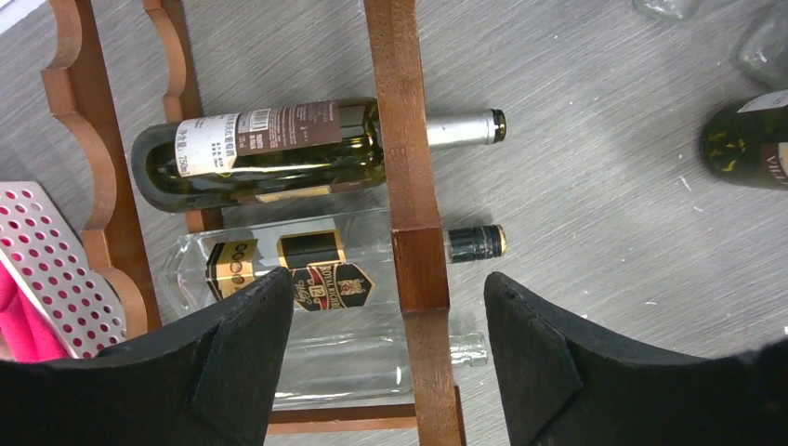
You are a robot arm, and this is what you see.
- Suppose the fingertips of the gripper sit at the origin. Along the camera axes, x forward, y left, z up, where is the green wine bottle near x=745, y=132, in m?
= (0.145, -0.263, 0.087)
